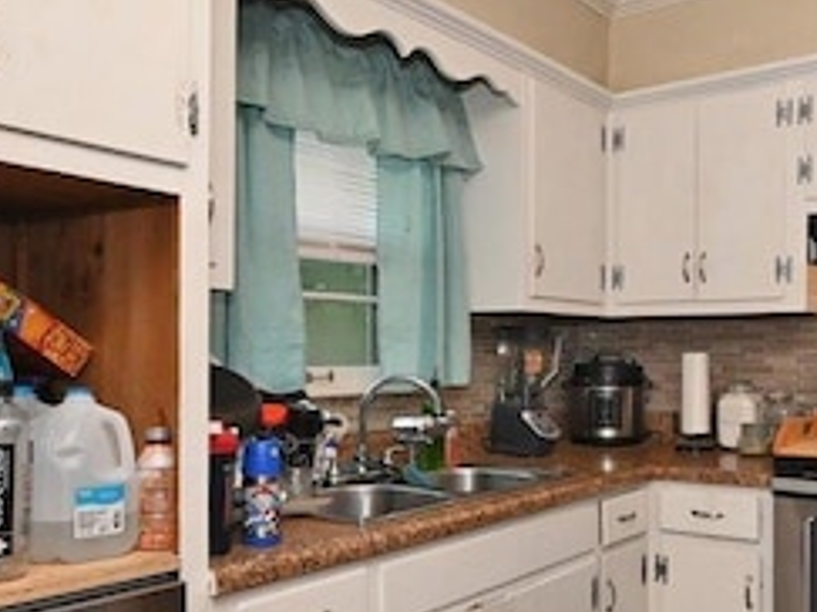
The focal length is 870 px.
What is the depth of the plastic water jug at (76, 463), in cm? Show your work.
Edge pixels: (80, 386), (79, 562)
Real size ~ 27.3 cm
Size in pixels = sqrt((80 - 79)**2 + (562 - 386)**2) = 176 px
Distance from the camera = focal length * real size / size in pixels = 870 * 27.3 / 176 = 134.9 cm
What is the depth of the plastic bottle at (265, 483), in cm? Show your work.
Edge pixels: (262, 432), (262, 548)
Real size ~ 21.9 cm
Size in pixels = 548 - 432 = 116 px
Distance from the camera = focal length * real size / size in pixels = 870 * 21.9 / 116 = 164.2 cm
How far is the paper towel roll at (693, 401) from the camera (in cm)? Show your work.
Edge pixels: (695, 350), (695, 440)
Real size ~ 32.7 cm
Size in pixels = 440 - 350 = 90 px
Distance from the camera = focal length * real size / size in pixels = 870 * 32.7 / 90 = 316.1 cm
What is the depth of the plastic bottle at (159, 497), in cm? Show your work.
Edge pixels: (156, 426), (156, 552)
Real size ~ 20.3 cm
Size in pixels = 552 - 426 = 126 px
Distance from the camera = focal length * real size / size in pixels = 870 * 20.3 / 126 = 140.2 cm
